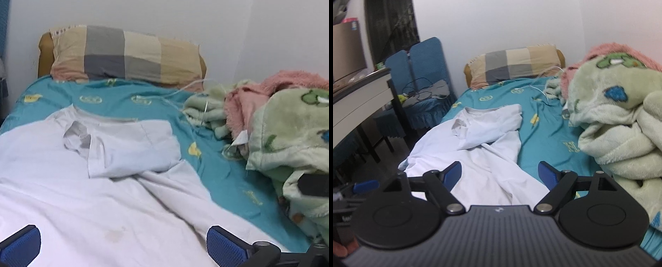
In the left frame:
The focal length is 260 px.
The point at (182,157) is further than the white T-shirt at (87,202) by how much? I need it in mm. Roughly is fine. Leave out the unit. 244
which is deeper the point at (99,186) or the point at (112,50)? point at (112,50)
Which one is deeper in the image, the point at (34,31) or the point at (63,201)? point at (34,31)
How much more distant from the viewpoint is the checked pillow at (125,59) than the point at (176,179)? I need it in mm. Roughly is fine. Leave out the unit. 649
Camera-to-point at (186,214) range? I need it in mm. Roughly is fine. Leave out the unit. 373
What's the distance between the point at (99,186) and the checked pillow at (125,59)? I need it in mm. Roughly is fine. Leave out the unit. 816
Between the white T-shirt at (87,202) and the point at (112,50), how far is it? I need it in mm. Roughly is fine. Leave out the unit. 882
